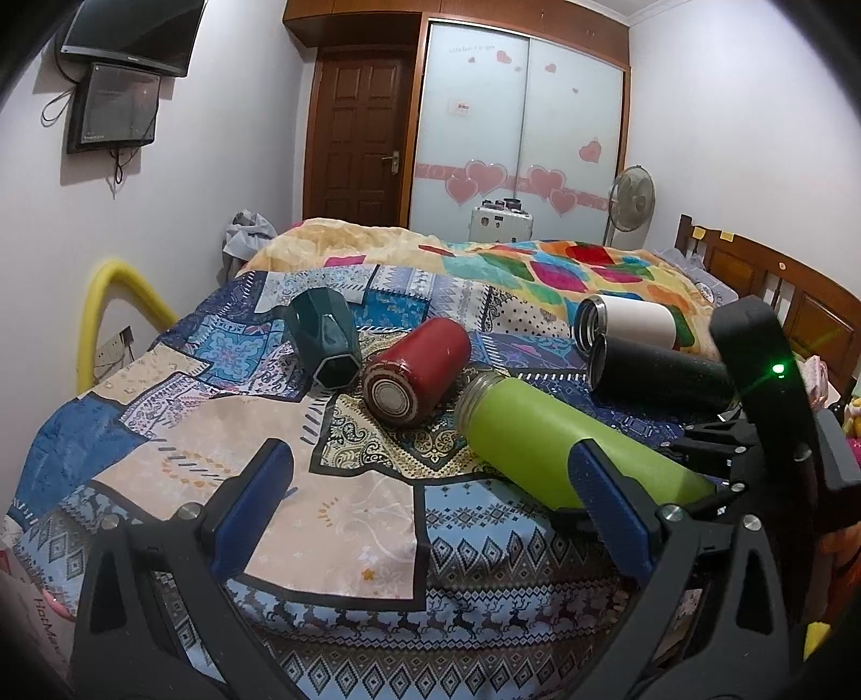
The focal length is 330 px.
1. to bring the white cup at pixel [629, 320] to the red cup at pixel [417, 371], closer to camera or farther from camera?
Closer.
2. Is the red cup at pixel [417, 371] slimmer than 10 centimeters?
Yep.
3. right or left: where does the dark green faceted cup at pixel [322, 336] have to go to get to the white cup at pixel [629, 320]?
Right.
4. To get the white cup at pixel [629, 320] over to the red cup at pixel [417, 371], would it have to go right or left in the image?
Left.
